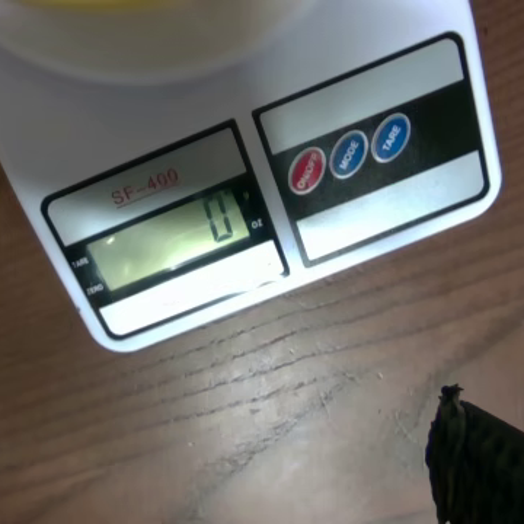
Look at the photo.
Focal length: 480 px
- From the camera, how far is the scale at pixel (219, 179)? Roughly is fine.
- 15 cm
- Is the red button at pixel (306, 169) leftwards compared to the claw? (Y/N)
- N
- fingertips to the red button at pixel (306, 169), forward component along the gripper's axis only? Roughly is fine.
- 8 cm
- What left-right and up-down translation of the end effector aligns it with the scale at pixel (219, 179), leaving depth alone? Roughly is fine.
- right by 0 cm, up by 3 cm
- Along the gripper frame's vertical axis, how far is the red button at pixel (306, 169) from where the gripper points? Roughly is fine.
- up by 3 cm
